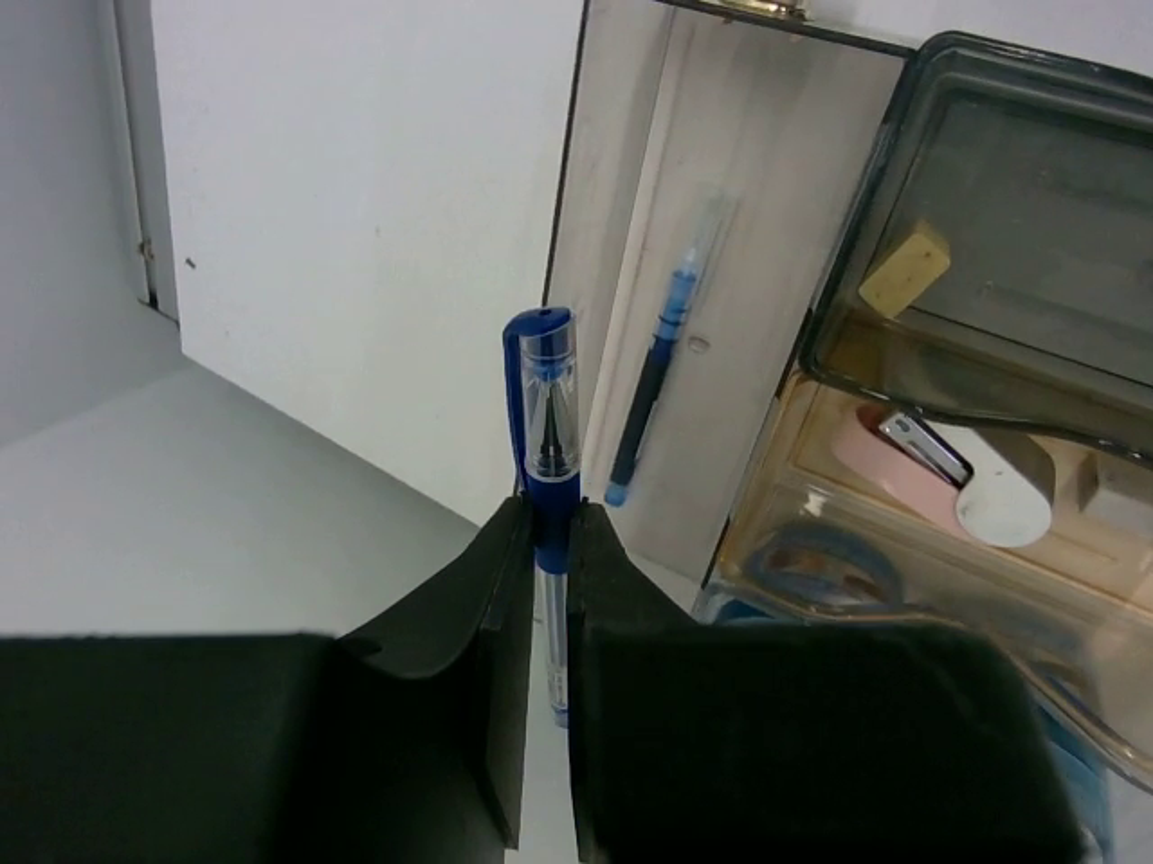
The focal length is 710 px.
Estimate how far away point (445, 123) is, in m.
0.27
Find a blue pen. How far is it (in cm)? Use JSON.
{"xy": [543, 333], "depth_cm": 11.3}
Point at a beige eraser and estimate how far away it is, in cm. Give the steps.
Pixel: (914, 265)
Endpoints: (889, 255), (924, 288)
Size in the image = √((924 - 889)² + (288 - 255)²) = 48 px
Physical size ≈ 1.3 cm
Distance from the camera = focal length × physical size / size in the image = 710 × 1.3 / 48 = 19.2 cm
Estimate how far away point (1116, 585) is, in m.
0.24
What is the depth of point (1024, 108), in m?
0.19
